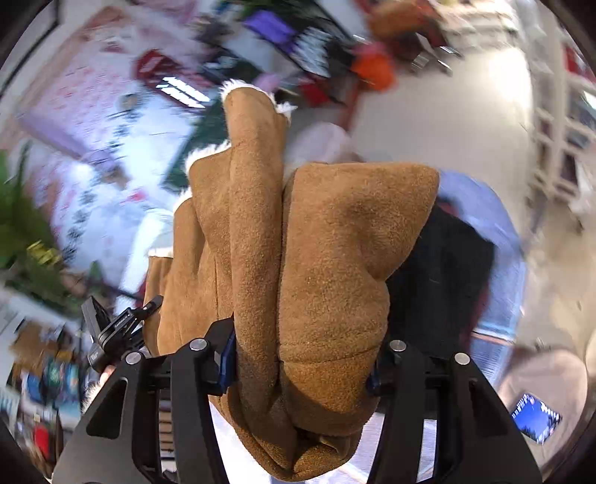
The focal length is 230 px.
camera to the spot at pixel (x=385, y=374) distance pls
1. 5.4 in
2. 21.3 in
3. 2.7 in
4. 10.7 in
3
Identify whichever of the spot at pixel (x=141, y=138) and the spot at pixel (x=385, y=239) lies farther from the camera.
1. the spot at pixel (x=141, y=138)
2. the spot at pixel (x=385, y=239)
1
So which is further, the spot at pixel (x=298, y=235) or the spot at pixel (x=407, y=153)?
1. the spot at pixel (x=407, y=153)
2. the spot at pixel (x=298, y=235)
1
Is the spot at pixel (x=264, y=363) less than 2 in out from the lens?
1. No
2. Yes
1
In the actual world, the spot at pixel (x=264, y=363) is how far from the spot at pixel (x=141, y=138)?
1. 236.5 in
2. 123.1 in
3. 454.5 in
2
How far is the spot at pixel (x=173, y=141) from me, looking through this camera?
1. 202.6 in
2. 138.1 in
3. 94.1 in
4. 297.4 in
3
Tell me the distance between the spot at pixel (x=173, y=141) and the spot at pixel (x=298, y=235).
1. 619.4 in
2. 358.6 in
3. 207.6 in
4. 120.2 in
4
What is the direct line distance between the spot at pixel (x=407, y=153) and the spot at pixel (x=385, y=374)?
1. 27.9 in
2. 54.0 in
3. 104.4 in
2
